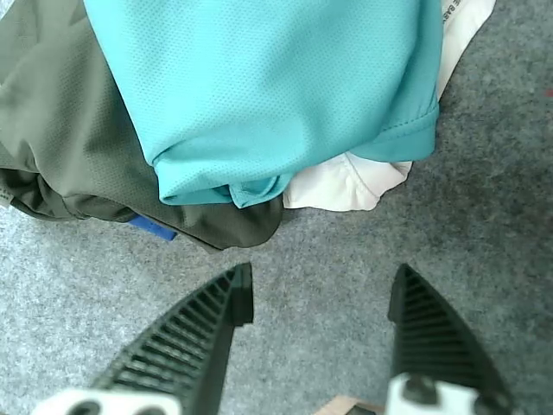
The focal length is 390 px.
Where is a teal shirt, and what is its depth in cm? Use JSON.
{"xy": [244, 92], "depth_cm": 15.8}
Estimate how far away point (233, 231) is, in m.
0.216
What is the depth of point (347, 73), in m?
0.163
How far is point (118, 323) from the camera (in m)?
0.273
